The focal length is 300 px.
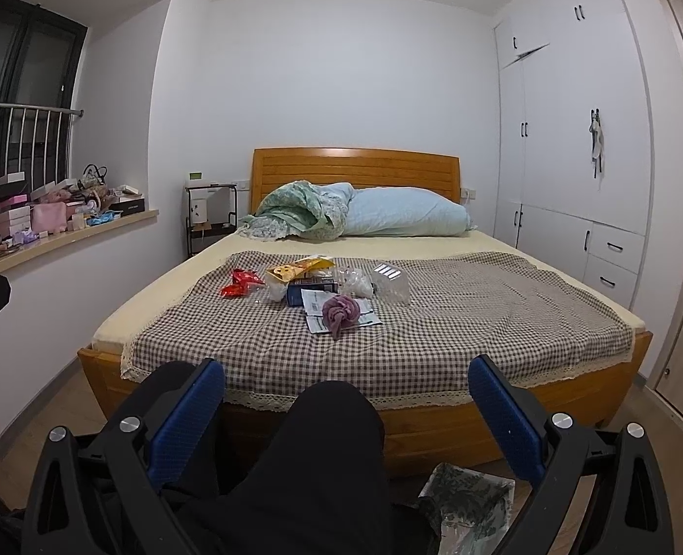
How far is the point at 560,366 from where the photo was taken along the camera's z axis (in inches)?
22.52

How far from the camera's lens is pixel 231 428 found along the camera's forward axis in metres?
0.55

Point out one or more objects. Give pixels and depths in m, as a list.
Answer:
- dark blue box (294, 296): 0.767 m
- bin (467, 512): 0.513 m
- balled mauve cloth (341, 312): 0.647 m
- white paper slip (317, 322): 0.666 m
- checkered cloth (472, 312): 0.790 m
- pale blue pillow (409, 214): 1.795 m

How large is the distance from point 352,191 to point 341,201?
25.5 cm

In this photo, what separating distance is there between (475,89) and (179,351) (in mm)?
2986

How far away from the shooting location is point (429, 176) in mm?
2389

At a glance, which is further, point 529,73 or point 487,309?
point 529,73

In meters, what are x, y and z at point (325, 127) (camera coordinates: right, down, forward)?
(-0.142, -1.249, 2.299)

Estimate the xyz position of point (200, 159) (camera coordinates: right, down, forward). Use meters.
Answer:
(-1.228, -1.013, 2.272)

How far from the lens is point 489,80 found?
86.09 inches

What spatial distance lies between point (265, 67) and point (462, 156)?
1926mm

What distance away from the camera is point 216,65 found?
2.02 metres

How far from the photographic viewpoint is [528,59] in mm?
1617

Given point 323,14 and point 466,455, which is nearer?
point 466,455

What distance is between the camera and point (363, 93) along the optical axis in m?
2.22

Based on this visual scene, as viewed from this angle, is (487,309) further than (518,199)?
No

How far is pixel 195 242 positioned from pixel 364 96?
6.045ft

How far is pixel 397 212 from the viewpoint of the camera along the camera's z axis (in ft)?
5.91
